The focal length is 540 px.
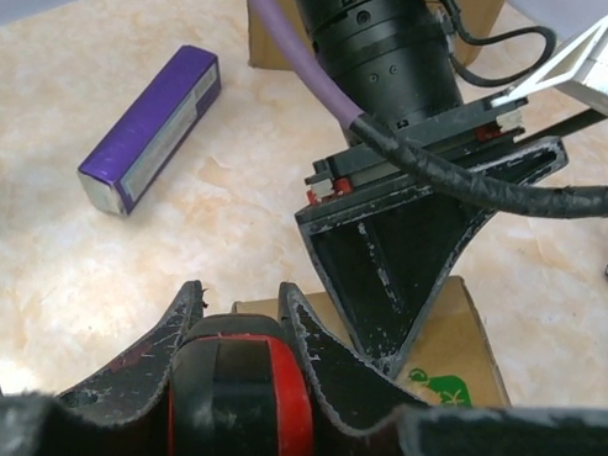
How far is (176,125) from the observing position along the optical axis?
1.660 feet

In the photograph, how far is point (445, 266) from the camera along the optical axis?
0.700 ft

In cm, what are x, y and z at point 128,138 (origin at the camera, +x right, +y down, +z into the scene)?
(-15.6, -8.0, 46.4)

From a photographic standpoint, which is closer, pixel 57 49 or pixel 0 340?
pixel 0 340

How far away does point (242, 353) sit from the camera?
88 millimetres

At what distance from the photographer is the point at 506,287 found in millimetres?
480

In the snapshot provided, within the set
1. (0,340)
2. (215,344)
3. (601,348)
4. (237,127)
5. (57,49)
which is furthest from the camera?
(57,49)

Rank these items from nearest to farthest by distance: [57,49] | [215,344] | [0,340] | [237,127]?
[215,344], [0,340], [237,127], [57,49]

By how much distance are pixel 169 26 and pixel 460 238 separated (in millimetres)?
530

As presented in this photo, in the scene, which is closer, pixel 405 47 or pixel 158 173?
pixel 405 47

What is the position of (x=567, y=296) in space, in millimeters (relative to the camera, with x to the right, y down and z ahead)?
(229, 59, 482)

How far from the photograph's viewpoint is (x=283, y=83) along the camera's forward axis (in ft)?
1.94

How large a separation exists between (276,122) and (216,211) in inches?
4.98

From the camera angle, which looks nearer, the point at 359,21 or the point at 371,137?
the point at 371,137

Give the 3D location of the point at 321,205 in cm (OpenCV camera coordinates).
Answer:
(0.6, -0.9, 21.1)

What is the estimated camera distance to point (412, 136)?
0.22 meters

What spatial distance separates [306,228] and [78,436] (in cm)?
18.1

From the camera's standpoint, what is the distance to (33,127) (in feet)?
1.73

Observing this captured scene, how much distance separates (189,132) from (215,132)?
27 mm

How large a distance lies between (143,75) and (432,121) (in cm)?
44.7

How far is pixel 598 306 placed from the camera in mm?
479

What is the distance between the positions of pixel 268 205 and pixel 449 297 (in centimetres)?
26.2

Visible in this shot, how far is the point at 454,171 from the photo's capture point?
164mm
